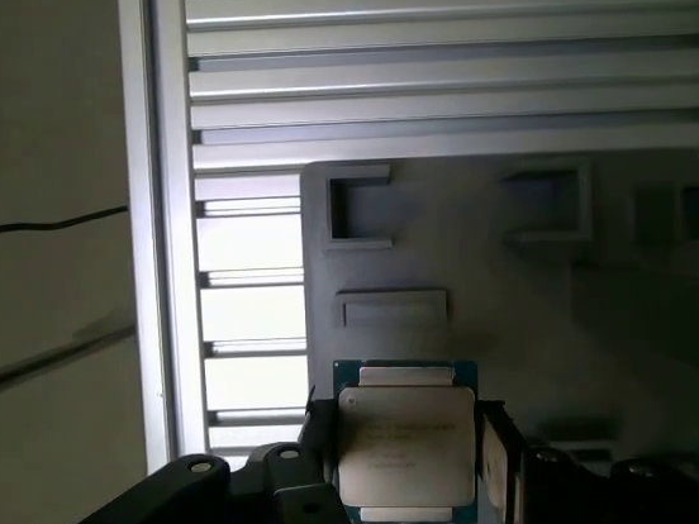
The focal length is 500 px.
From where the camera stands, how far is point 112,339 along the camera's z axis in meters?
1.11

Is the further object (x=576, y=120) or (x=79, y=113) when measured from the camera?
(x=79, y=113)

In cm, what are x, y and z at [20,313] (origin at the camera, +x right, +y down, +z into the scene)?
(-72.8, 11.4, 112.4)

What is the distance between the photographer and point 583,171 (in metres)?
0.23

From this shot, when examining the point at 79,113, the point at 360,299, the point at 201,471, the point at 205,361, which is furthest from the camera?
the point at 79,113

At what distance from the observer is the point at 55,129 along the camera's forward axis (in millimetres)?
1110

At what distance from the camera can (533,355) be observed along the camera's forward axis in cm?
26.9

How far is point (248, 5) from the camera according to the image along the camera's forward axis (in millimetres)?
275

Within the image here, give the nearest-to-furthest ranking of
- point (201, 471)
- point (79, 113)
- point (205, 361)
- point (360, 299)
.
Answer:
1. point (201, 471)
2. point (360, 299)
3. point (205, 361)
4. point (79, 113)

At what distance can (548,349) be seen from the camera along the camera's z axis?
26.8 cm

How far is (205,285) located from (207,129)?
0.09m

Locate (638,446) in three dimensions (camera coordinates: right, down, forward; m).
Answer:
(0.161, 0.102, 0.269)

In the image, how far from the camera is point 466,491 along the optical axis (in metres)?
0.15

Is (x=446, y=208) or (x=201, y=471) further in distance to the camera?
(x=446, y=208)

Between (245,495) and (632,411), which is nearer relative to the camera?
(245,495)

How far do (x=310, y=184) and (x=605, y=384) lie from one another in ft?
0.64

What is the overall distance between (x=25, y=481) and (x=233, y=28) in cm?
126.1

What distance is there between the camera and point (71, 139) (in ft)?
3.64

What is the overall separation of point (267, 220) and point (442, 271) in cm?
10.0

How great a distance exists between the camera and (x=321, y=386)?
10.78 inches

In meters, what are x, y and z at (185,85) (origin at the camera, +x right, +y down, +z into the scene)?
(-0.090, -0.097, 0.278)

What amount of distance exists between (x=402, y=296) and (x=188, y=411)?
0.14 m

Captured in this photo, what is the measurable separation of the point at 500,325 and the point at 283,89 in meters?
0.18
